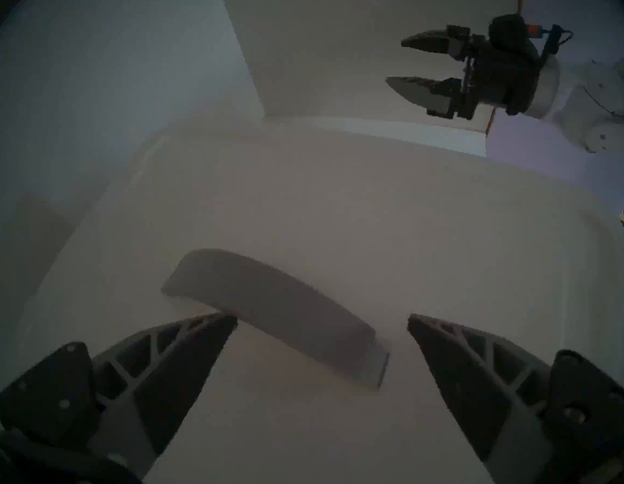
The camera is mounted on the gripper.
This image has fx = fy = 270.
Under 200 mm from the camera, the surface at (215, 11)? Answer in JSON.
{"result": false}
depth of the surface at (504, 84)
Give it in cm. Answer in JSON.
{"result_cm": 24.8}
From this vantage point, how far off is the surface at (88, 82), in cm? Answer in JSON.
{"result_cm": 27.8}
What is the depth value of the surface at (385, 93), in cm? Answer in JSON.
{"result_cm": 51.5}
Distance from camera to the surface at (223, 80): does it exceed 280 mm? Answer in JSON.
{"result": true}
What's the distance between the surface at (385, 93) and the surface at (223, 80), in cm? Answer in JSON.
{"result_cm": 33.4}
